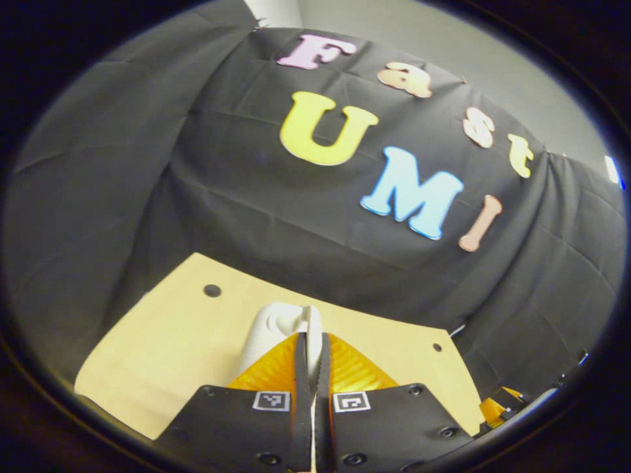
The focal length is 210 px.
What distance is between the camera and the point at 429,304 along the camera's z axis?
1078 millimetres

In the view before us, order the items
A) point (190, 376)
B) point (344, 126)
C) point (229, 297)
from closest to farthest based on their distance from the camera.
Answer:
point (190, 376) → point (229, 297) → point (344, 126)

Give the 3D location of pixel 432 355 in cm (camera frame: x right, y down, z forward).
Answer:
(54.9, 62.6, 72.0)

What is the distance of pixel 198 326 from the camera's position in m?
0.480

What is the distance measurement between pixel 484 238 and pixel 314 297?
3.482 ft

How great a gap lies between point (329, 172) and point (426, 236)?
23.44 inches

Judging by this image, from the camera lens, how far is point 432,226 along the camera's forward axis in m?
0.953

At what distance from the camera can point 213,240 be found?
3.341 feet

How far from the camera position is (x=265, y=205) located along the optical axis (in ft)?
3.150

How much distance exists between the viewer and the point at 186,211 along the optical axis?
977 mm

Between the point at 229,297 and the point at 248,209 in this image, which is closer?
the point at 229,297

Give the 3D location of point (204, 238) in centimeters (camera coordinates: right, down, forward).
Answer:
(-59.1, 0.6, 101.6)

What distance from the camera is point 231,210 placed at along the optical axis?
0.969 meters

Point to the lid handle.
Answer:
[278,325]

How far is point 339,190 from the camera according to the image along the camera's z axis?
936 millimetres

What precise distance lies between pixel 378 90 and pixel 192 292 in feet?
4.201

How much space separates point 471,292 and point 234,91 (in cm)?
191.6

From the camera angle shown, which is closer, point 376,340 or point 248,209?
point 376,340
